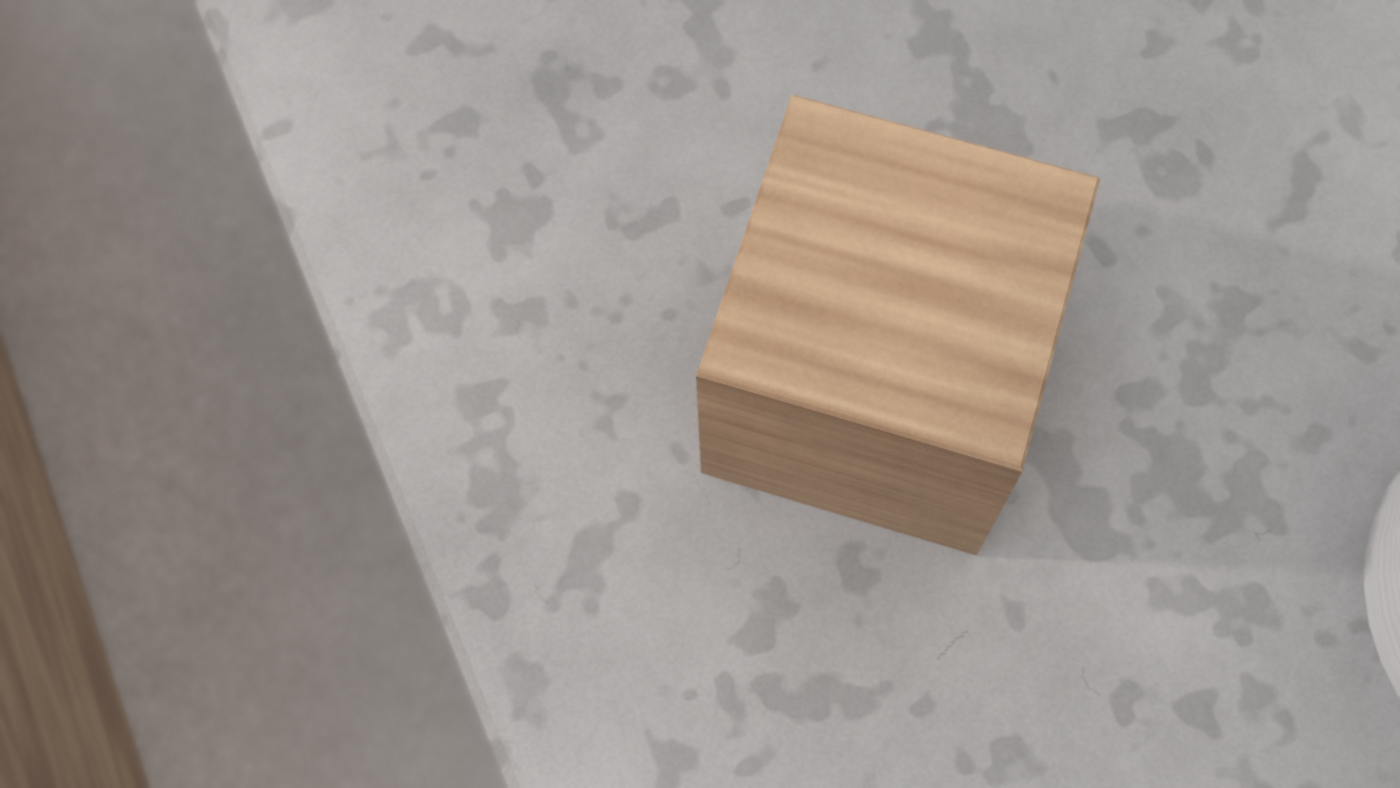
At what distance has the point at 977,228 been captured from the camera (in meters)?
0.245

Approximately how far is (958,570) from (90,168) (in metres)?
1.028

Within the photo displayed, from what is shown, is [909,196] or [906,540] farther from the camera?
[906,540]

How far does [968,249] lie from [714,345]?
0.128ft

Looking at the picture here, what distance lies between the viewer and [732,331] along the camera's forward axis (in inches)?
9.45

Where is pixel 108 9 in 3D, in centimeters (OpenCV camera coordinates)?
(-42.1, -27.4, 121.9)

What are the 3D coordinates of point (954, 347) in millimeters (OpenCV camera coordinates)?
(35, -6, 239)

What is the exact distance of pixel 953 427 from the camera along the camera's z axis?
235mm

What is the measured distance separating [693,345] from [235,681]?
83.7cm

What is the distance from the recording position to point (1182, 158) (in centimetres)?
30.0

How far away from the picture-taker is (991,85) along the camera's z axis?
12.03 inches

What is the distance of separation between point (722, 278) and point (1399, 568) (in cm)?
11.7

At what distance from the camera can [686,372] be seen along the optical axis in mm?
288

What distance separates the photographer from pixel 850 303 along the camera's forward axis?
0.791ft

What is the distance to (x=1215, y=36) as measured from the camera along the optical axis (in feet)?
1.011

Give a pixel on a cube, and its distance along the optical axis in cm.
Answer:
[890, 323], 24.0 cm

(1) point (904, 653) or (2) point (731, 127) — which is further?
(2) point (731, 127)

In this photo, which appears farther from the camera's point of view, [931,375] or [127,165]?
[127,165]
